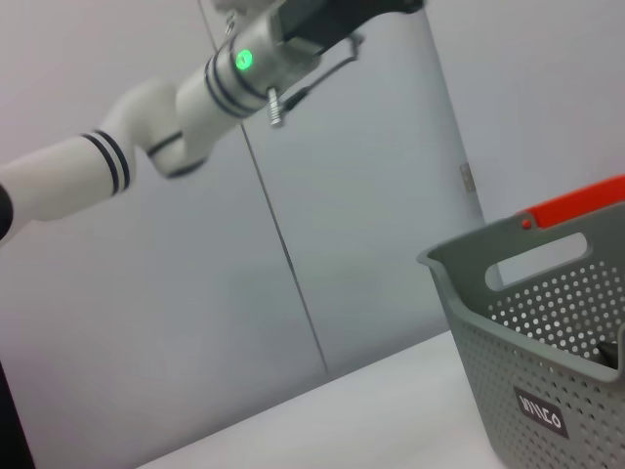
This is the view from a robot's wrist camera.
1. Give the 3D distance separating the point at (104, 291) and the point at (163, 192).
6.0 in
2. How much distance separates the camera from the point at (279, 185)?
32.6 in
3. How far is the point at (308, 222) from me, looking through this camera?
33.2 in
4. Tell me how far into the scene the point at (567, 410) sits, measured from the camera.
14.1 in
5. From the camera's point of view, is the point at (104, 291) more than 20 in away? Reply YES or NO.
YES
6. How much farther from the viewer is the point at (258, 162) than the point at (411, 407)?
5.7 in
